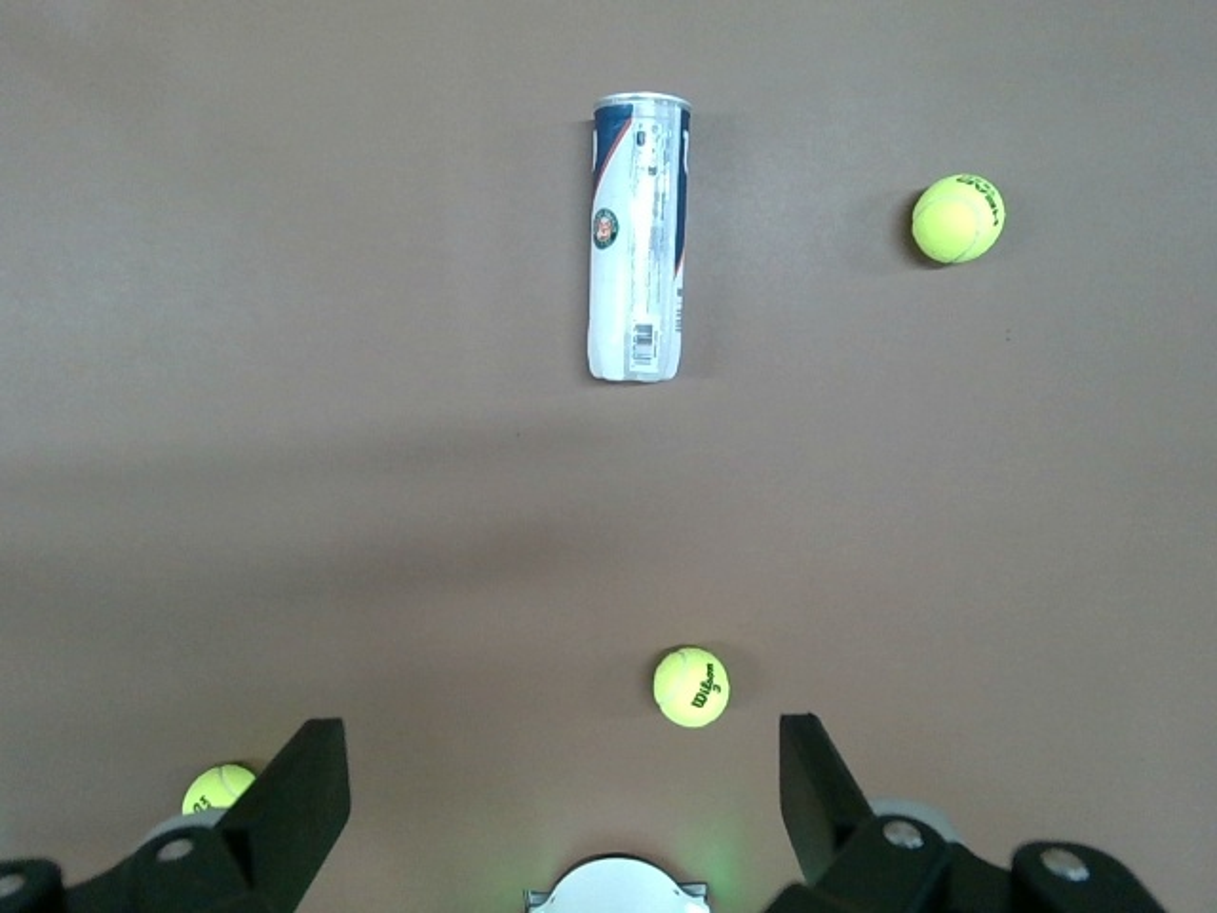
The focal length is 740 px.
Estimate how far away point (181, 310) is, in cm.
63.5
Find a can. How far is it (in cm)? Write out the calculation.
Position in the image: (639, 134)
Opposite edges: (632, 381), (642, 92)
Apparent span = √((642 − 632)² + (381 − 92)²) = 289 px
True span ≈ 21.2 cm
Depth = focal length × true span / apparent span = 740 × 21.2 / 289 = 54.3 cm
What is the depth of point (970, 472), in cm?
65.0
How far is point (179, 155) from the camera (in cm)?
60.6
